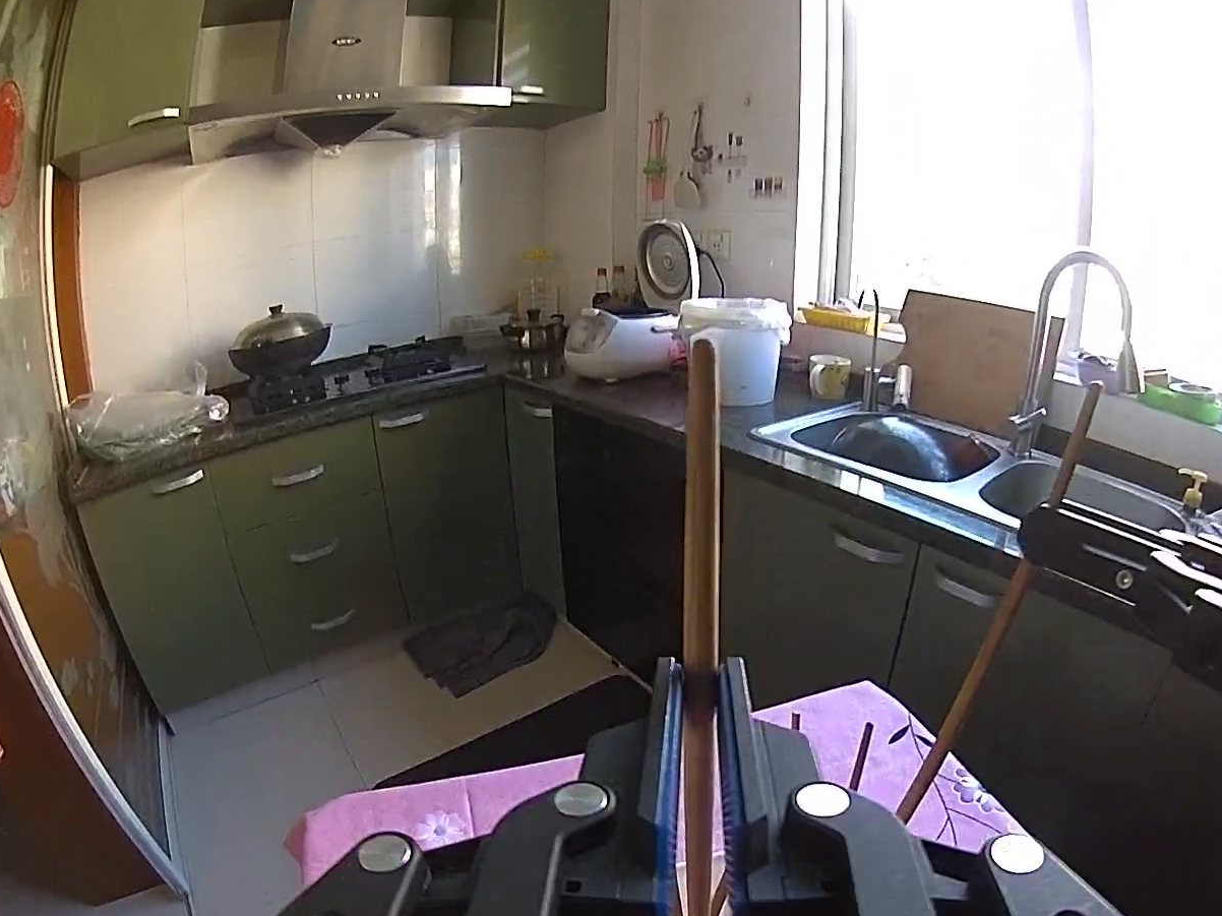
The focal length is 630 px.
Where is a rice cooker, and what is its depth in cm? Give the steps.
Position in the image: (608, 348)
Opposite edges: (619, 379), (622, 315)
Size in the image = √((622 - 619)² + (379 - 315)²) = 64 px
True size ≈ 15.7 cm
Distance = focal length · true size / size in the image = 630 · 15.7 / 64 = 154.5 cm
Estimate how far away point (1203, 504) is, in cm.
86.8
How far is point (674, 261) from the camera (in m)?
1.553
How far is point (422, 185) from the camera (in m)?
1.781
